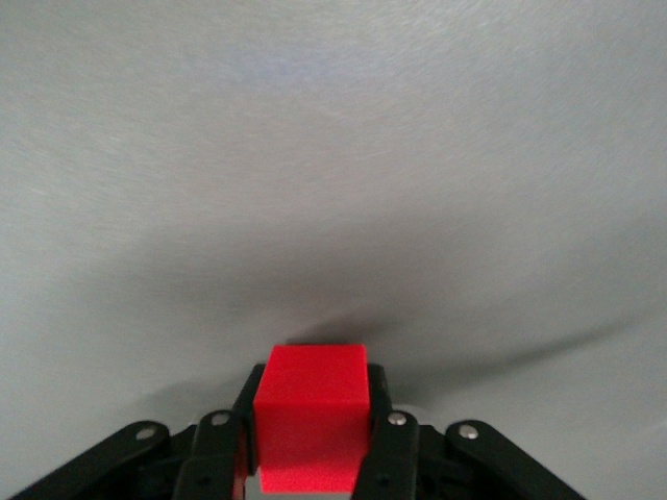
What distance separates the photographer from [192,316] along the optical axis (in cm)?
15.3

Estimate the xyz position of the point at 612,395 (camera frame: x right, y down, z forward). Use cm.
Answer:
(10.7, 5.6, 15.5)

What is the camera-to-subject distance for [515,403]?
15.7 centimetres

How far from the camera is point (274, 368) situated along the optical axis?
5.33 inches

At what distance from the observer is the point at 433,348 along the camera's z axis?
152 millimetres

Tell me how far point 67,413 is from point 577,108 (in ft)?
0.736

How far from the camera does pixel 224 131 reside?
13.7 cm

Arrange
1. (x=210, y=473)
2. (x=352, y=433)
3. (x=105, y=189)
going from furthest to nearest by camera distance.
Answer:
(x=105, y=189) > (x=352, y=433) > (x=210, y=473)

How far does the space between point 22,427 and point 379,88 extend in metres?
0.197

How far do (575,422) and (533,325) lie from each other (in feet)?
0.152

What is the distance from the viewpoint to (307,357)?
141 millimetres

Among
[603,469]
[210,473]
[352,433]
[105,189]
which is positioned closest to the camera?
[210,473]

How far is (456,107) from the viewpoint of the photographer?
132mm

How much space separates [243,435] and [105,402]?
81mm

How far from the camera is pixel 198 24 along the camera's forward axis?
12.9 cm

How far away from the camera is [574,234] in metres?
0.141

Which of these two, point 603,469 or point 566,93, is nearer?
point 566,93

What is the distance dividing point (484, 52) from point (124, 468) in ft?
0.512

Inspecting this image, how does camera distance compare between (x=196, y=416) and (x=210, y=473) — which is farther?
(x=196, y=416)

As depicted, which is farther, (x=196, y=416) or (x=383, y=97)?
(x=196, y=416)

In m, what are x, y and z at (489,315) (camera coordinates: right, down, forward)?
(0.057, 0.023, 0.149)

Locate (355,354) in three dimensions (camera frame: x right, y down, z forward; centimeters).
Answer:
(0.7, 3.6, 14.3)

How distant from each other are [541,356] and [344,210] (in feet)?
0.305
